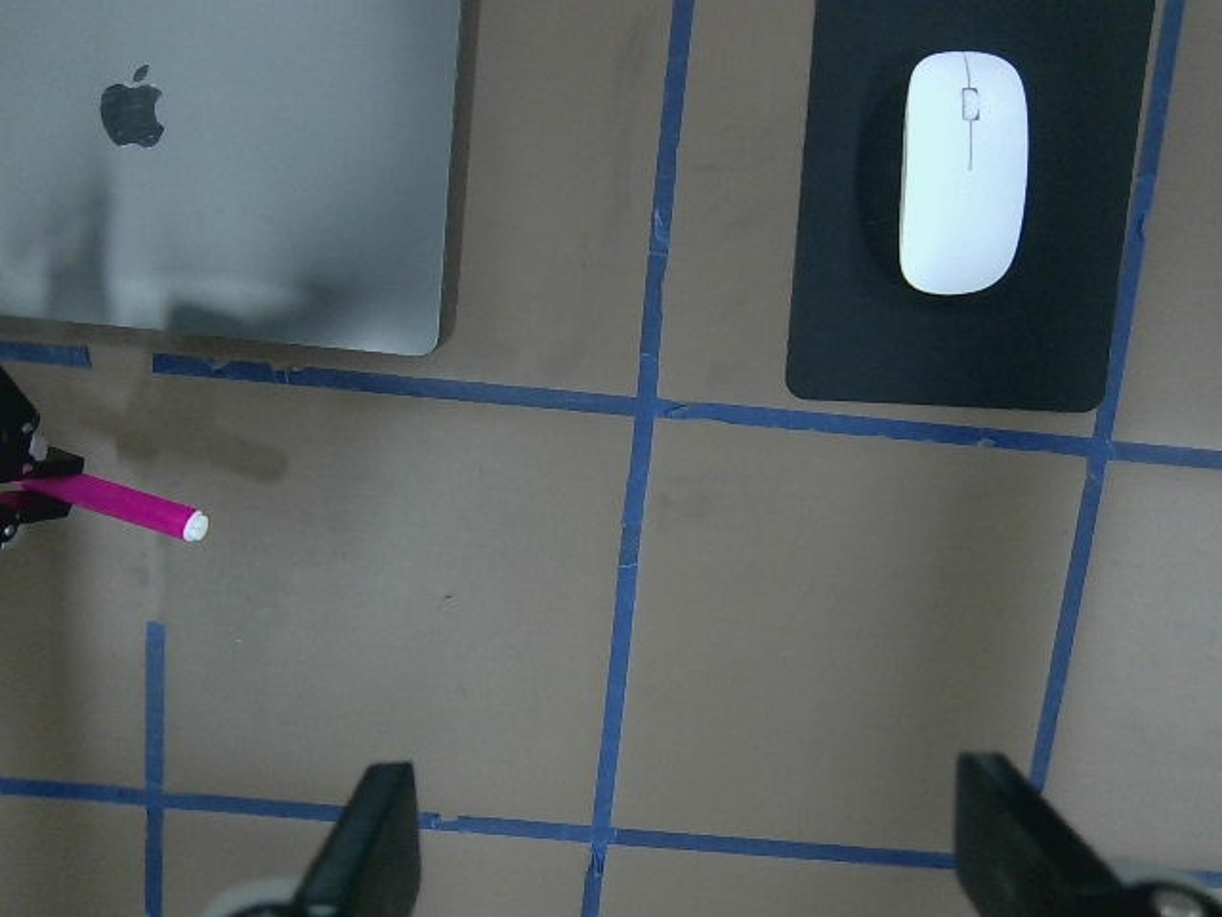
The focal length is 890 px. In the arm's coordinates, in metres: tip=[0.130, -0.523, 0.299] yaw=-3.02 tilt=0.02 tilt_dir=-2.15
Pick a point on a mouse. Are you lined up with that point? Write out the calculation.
Mouse: pixel (965, 113)
Going straight down, the gripper lands at: (632, 512)
Gap right in the image ≈ 0.159 m
Gap up in the image ≈ 0.190 m
Image right, in the arm's axes = (cos(yaw), sin(yaw)) = (cos(-3.02), sin(-3.02)) = (-0.993, -0.121)
Image up, in the arm's axes = (-sin(yaw), cos(yaw)) = (0.121, -0.993)
Move = gap right * image right + gap up * image up = 0.159 * (-0.993, -0.121) + 0.190 * (0.121, -0.993) = (-0.135, -0.208) m
Target = tip + move = (0.130, -0.523) + (-0.135, -0.208) = (-0.005, -0.731) m
Distance to move = sqrt((-0.135)^2 + (-0.208)^2) = 0.248 m
Lined up (within 0.02 m)? 0.248 >= 0.02, so no
